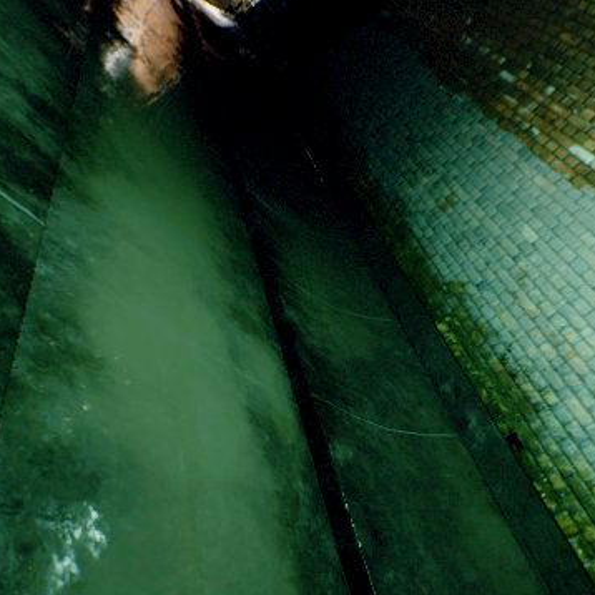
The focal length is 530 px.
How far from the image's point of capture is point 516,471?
3403 mm

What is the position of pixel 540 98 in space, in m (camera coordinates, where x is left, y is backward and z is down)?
(-2.34, -5.17, -1.88)

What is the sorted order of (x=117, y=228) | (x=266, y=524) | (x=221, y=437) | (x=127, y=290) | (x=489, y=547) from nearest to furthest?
(x=266, y=524), (x=221, y=437), (x=127, y=290), (x=117, y=228), (x=489, y=547)

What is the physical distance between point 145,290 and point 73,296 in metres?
0.49

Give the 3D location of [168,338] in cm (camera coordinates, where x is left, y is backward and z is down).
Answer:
(60, -248, 20)

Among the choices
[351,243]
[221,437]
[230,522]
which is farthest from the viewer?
[351,243]

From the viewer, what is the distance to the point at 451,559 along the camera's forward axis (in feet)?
9.18

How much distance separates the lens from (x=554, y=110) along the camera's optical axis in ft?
16.3

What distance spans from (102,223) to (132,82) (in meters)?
2.51

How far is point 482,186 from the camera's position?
5111mm

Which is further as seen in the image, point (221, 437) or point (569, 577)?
point (569, 577)

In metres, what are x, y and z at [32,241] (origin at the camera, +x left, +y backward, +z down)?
(0.95, -1.95, -0.19)

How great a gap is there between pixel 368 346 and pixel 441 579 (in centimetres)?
188

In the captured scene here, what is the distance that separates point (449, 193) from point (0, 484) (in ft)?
15.9

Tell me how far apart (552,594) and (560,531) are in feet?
1.23

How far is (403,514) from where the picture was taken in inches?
112

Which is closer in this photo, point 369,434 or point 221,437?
point 221,437

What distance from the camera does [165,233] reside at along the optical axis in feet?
10.6

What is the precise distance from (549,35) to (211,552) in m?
5.79

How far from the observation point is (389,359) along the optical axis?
13.6 ft

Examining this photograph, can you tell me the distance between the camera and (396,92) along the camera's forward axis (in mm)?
7007

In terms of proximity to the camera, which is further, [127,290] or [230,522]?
[127,290]

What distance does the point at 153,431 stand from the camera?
1975mm
